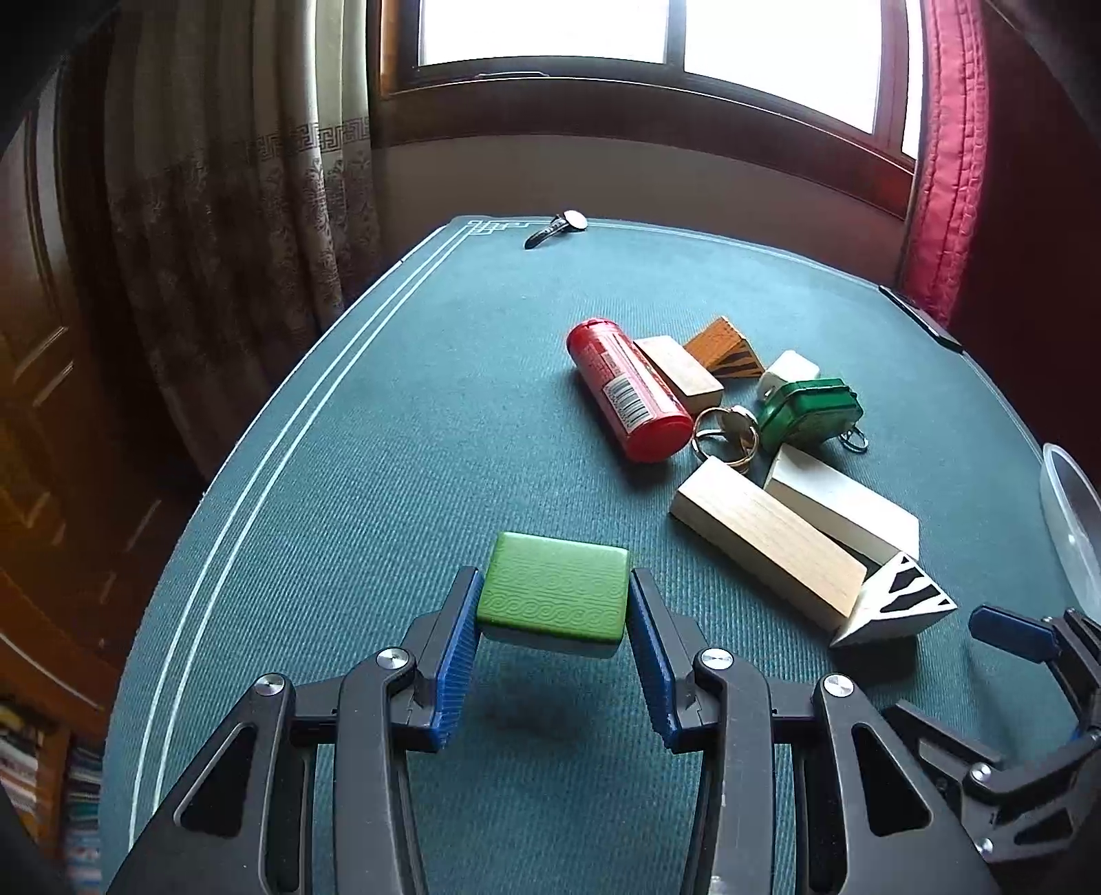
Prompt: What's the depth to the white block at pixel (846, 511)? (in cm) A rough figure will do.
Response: Somewhere near 16 centimeters.

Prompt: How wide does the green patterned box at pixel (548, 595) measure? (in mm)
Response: Best guess: 36 millimeters.

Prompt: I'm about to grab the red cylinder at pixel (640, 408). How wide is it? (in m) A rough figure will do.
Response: Close to 0.03 meters.

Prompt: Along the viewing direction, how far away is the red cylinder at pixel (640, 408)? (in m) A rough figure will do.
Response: That's 0.18 meters.

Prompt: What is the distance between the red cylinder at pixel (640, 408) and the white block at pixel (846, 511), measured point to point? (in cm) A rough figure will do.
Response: Somewhere around 11 centimeters.

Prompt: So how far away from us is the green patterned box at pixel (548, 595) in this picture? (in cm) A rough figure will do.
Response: Roughly 10 centimeters.

